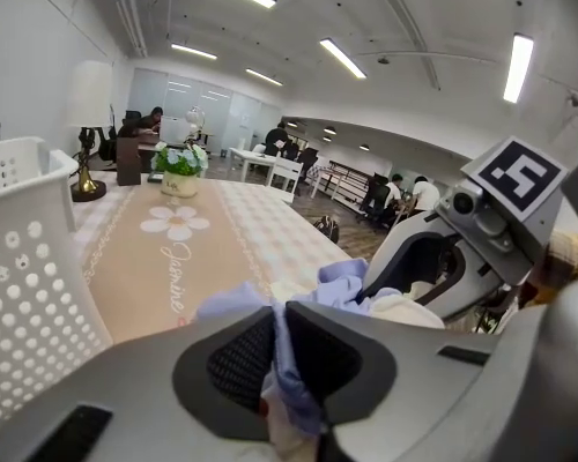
Query: What is the distance between pixel x=286, y=69 and pixel x=193, y=239, measured point to point?
1. 2.71 m
2. 1.76 m
3. 4.17 m
4. 6.41 m
Result: 4
Query: In the actual world, pixel x=406, y=287 is how far from pixel x=198, y=297?
1. 0.46 m
2. 0.28 m
Result: 2
Query: Pixel x=286, y=69 — depth?
1. 4.24 m
2. 10.49 m
3. 6.67 m
4. 2.69 m
Result: 1
